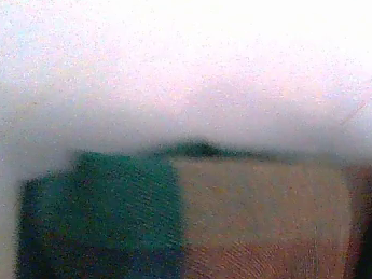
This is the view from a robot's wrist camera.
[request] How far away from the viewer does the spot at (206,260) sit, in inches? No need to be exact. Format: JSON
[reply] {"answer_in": 3}
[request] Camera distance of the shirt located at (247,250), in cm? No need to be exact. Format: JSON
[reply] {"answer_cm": 8}
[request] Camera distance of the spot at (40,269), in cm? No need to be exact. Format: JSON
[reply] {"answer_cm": 9}
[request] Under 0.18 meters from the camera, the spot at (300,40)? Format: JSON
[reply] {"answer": true}
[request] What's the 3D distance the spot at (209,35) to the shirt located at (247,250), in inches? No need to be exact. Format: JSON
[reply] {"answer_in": 2}
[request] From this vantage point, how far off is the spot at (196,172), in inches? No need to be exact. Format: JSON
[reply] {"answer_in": 3}
